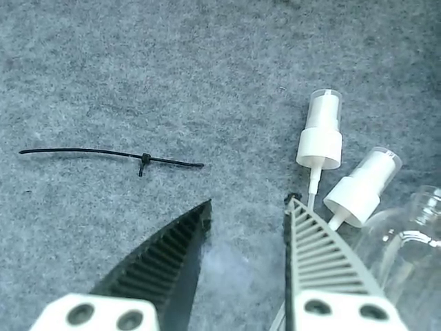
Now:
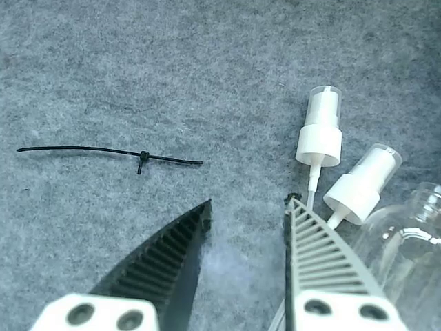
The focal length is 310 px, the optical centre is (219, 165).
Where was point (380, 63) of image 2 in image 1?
[380, 66]
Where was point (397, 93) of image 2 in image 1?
[398, 97]
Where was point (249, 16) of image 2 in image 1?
[251, 20]
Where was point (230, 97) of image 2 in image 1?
[231, 100]
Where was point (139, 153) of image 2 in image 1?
[141, 155]
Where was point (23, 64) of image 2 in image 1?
[26, 66]
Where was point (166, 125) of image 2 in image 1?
[167, 128]
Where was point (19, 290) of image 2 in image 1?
[21, 292]
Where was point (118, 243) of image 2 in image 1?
[119, 244]
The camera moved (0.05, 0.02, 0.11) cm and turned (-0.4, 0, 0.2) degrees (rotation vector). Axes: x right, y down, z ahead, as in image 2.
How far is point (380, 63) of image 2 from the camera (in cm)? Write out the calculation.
In image 1: (380, 66)
Lens distortion: small
Without the rotation = (380, 66) rotated by (0.4, 0, -0.2) degrees = (380, 63)
Shift in x = 380 - 380 = 0 px, too small to triangulate
Estimated depth ≈ 18.8 cm
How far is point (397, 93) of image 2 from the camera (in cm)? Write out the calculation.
In image 1: (398, 97)
Lens distortion: small
Without the rotation = (398, 97) rotated by (0.4, 0, -0.2) degrees = (398, 94)
Shift in x = 398 - 397 = 1 px, too small to triangulate
Estimated depth ≈ 18.4 cm
